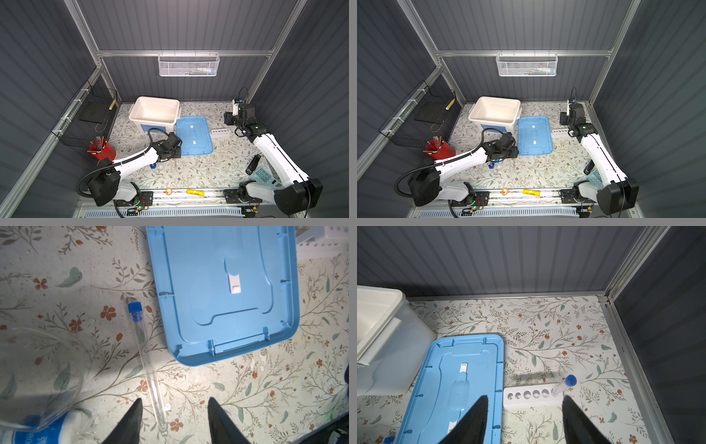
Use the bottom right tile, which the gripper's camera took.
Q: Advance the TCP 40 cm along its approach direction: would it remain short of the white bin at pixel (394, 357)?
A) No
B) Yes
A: A
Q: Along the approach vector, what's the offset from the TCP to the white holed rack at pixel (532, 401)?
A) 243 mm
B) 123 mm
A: B
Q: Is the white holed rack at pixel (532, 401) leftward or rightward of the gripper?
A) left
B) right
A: B
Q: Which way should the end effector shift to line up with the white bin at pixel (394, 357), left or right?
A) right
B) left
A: B
